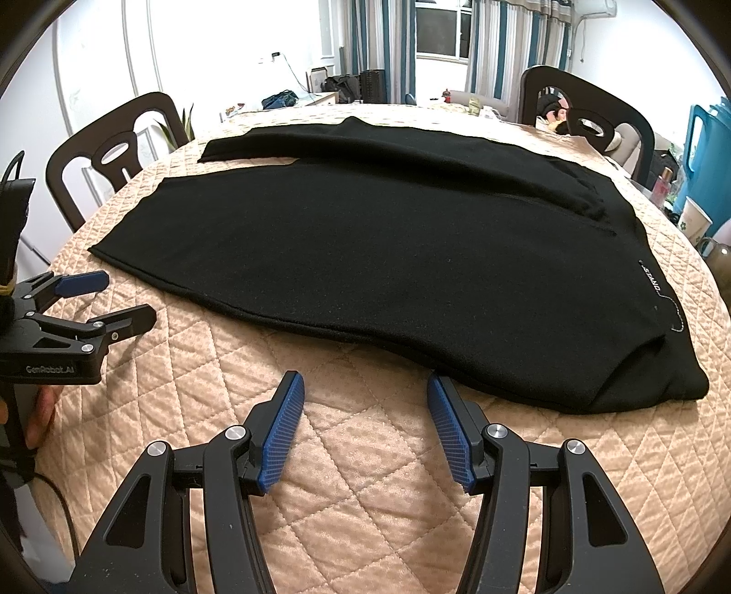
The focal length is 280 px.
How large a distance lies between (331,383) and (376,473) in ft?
0.15

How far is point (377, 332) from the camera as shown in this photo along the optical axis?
0.403ft

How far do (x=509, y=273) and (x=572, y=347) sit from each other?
59 millimetres

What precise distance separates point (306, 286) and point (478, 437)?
0.12 meters

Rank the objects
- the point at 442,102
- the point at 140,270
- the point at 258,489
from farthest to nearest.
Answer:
the point at 442,102
the point at 140,270
the point at 258,489

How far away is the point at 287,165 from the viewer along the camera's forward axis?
0.27m

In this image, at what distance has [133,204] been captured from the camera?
0.914 ft

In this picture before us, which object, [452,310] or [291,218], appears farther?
[291,218]

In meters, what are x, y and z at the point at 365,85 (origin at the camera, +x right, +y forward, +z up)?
(0.025, 2.903, 2.963)

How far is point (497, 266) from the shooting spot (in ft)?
0.51

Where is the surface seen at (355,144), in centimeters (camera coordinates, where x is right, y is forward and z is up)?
(-0.8, 24.5, 16.1)

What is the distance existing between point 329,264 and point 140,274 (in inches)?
6.30

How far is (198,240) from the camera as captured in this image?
193 mm

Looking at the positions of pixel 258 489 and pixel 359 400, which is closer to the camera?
pixel 258 489

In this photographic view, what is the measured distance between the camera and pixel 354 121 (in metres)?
0.35

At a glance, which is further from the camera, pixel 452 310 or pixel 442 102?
pixel 442 102

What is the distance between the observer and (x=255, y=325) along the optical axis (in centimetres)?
14.5

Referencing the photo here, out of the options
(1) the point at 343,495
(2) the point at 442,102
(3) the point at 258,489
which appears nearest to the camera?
(3) the point at 258,489

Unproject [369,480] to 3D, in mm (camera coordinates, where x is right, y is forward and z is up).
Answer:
(3, 96, -68)

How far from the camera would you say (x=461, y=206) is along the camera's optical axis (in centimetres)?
20.1

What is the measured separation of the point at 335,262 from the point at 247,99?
240.2cm

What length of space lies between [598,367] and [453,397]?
9.1 cm

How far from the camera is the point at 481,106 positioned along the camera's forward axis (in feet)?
4.19
